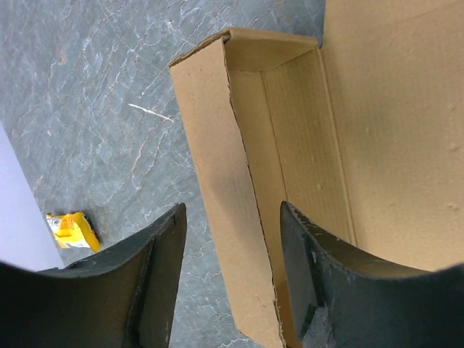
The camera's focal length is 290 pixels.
### Left or right of the gripper: the cardboard at (345, 130)?
right

### What is the forward (approach-axis) distance from the jaw tips to the cardboard at (345, 130) in m? Leave out the unit.
0.075

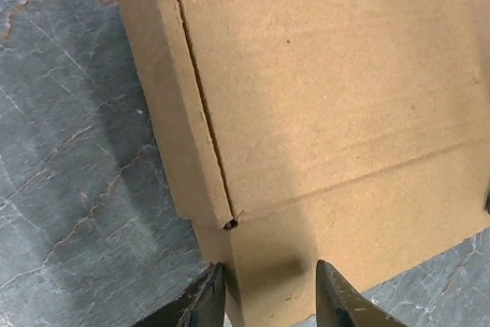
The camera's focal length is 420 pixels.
### Left or right of the gripper: the plain brown corrugated cardboard box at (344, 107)?
right

### What is the forward (approach-axis) distance from the jaw tips to the plain brown corrugated cardboard box in m? Leave out the unit.
0.043

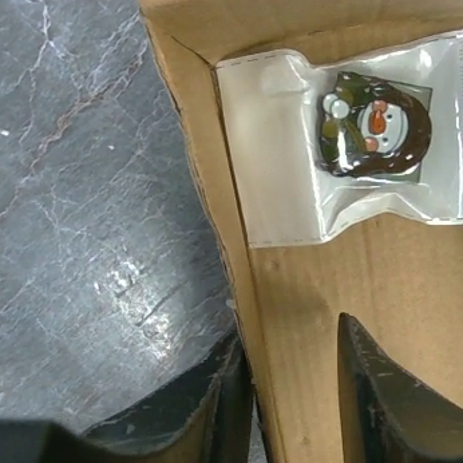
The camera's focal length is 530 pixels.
### Left or right of the gripper: the white packet?
right

### What is the forward (approach-axis) distance from the jaw tips to the white packet in m? Leave out the unit.
0.039

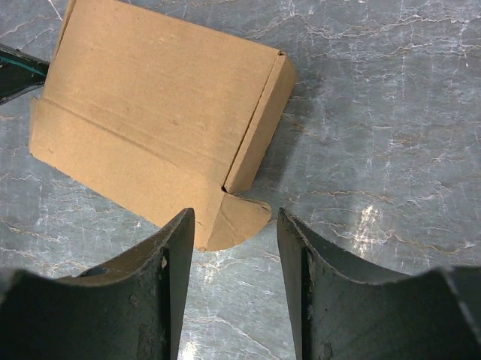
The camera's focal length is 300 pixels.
### Left or right of the gripper: the plain brown corrugated cardboard box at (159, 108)?
left

### What is the forward (approach-axis) distance from the jaw tips to the plain brown corrugated cardboard box in m? Leave out the unit.
0.085

